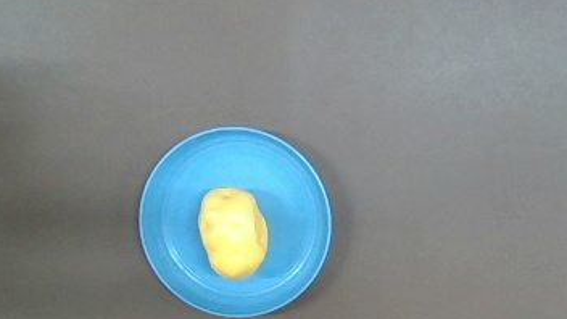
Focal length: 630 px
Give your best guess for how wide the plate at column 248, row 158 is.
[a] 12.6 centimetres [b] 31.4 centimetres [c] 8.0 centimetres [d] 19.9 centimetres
[d] 19.9 centimetres
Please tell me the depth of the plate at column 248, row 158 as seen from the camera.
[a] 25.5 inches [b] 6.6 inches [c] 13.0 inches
[a] 25.5 inches
